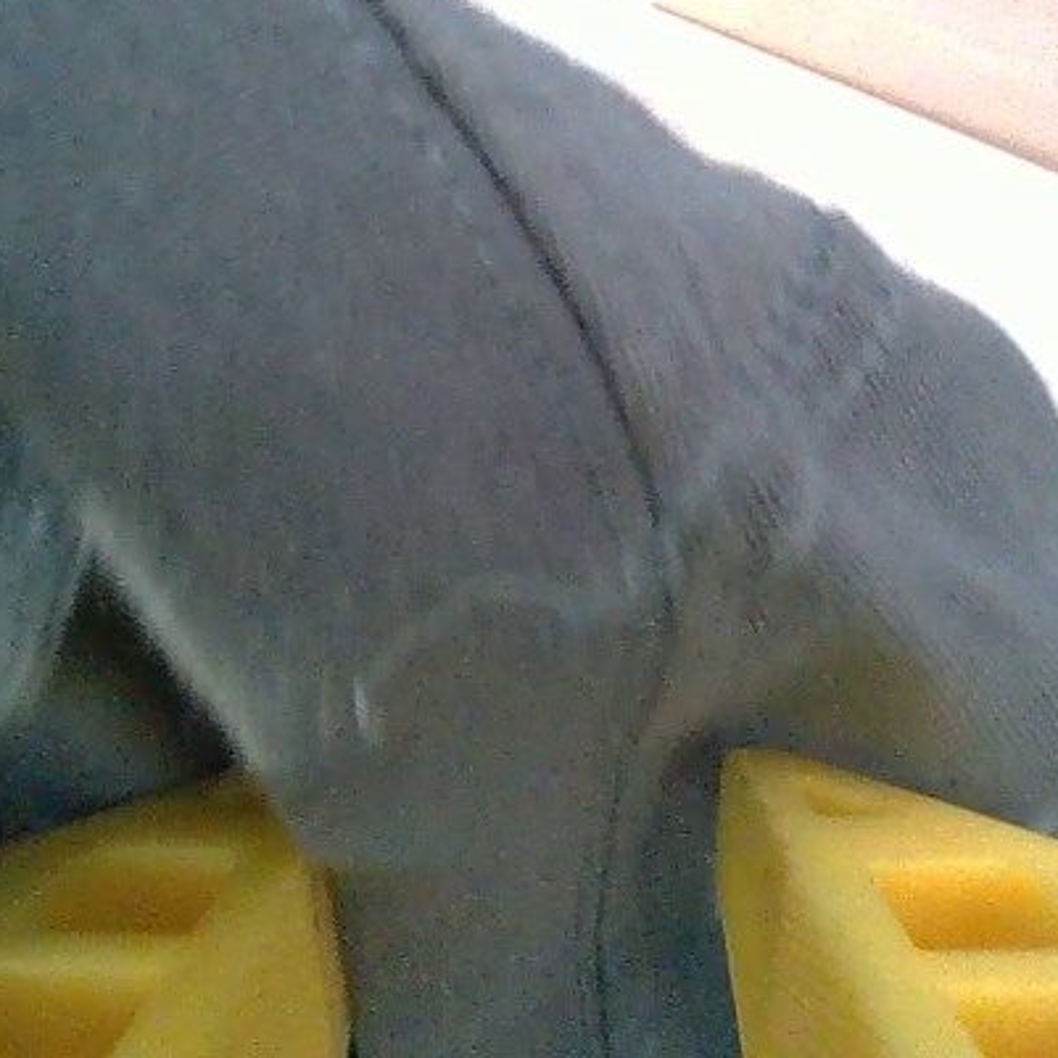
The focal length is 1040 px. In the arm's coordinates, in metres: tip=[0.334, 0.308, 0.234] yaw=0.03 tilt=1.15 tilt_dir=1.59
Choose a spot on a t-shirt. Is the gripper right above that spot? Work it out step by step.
T-shirt: at (381, 317)
Going straight down, the gripper lands at: (545, 795)
Gap right in the picture ≈ -0.011 m
Gap up in the picture ≈ 0.010 m
Picture right, in the arm's axes = (cos(yaw), sin(yaw)) = (cos(0.03), sin(0.03)) = (1.000, 0.030)
Picture up, in the arm's axes = (-sin(yaw), cos(yaw)) = (-0.030, 1.000)
Move = gap right × picture right + gap up × picture up = -0.011 × (1.000, 0.030) + 0.010 × (-0.030, 1.000) = (-0.011, 0.010) m
New position = tip + move = (0.334, 0.308) + (-0.011, 0.010) = (0.323, 0.318) m
Length of the move = √((-0.011)² + 0.010²) = 0.015 m
Lined up (within 0.02 m)? 0.015 < 0.02, so yes
